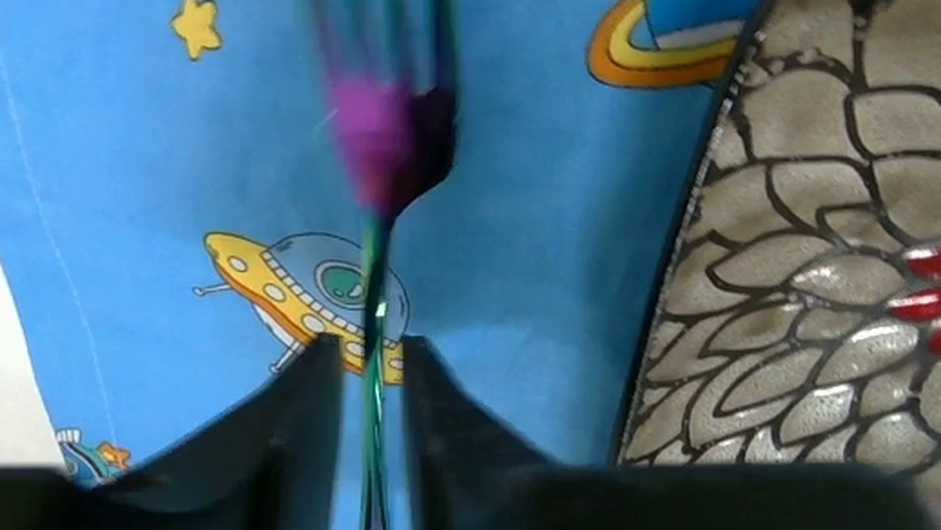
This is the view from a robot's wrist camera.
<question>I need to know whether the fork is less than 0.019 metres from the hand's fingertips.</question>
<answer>no</answer>
